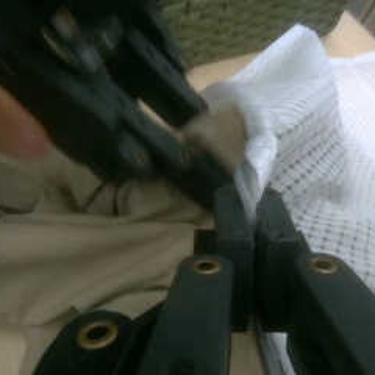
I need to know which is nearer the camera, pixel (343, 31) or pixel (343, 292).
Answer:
pixel (343, 292)
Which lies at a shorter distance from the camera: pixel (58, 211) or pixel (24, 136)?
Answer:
pixel (24, 136)
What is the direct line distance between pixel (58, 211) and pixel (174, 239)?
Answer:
7.9 centimeters
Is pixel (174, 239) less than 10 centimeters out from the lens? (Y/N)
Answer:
N
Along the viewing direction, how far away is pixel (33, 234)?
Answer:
20.8 centimeters
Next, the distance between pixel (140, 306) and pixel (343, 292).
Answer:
16.6 centimeters
